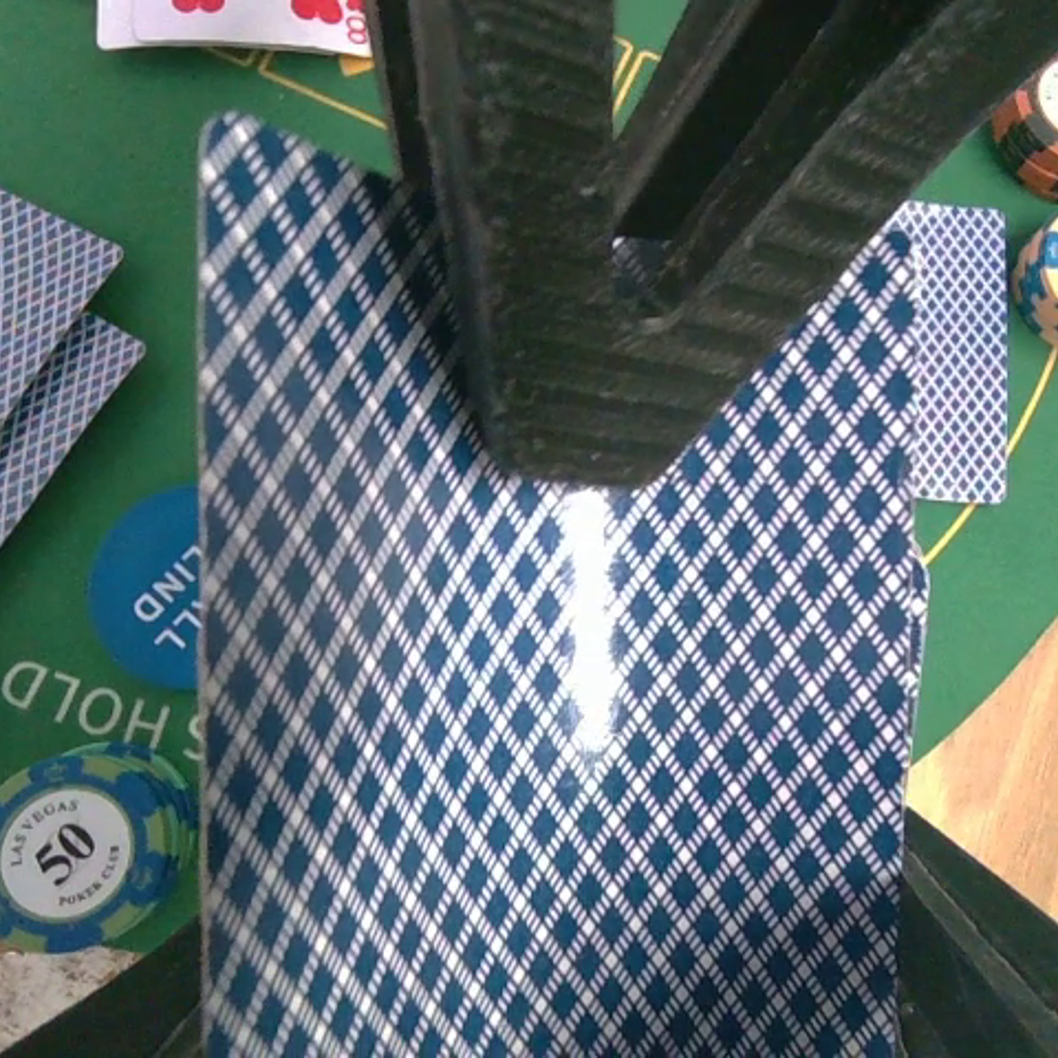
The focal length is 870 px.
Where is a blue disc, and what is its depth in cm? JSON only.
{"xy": [144, 585], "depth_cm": 20.0}
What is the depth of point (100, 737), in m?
0.197
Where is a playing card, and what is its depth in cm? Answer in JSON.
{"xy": [91, 362], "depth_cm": 20.5}
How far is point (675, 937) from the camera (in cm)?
6.7
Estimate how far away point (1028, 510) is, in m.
0.233
